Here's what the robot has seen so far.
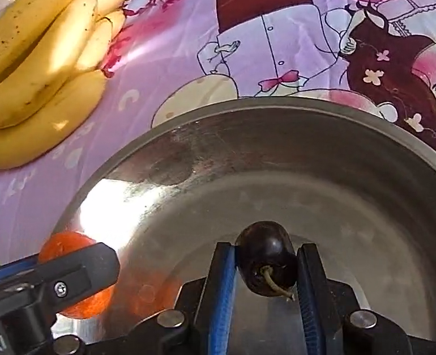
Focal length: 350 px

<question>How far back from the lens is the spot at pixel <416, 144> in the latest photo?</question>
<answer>0.131 meters.</answer>
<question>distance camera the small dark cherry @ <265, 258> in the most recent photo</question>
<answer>0.115 meters.</answer>
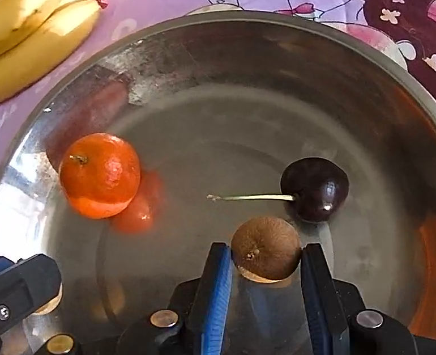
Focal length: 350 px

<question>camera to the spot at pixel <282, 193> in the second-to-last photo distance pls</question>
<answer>0.181 meters.</answer>
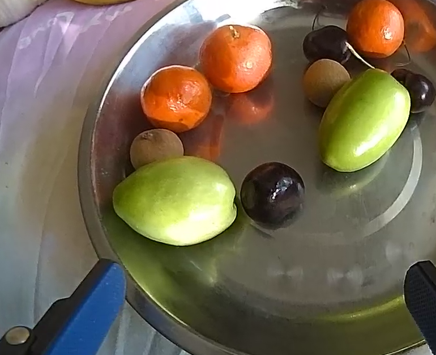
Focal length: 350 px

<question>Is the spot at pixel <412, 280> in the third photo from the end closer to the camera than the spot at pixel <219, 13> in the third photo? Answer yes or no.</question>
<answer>Yes.</answer>
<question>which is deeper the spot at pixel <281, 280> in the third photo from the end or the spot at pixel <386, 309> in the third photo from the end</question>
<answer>The spot at pixel <386, 309> in the third photo from the end.</answer>
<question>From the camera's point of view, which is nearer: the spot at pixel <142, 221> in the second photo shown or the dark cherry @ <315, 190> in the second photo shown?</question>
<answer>The dark cherry @ <315, 190> in the second photo shown.</answer>
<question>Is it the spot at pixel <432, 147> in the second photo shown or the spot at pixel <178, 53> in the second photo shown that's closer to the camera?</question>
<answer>The spot at pixel <432, 147> in the second photo shown.</answer>
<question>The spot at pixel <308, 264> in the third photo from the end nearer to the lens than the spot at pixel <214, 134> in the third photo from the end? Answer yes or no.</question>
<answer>Yes.</answer>
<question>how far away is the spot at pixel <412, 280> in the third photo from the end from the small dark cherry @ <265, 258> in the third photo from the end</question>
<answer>0.076 meters.</answer>
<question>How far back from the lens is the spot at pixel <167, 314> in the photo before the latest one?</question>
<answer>0.085 meters.</answer>
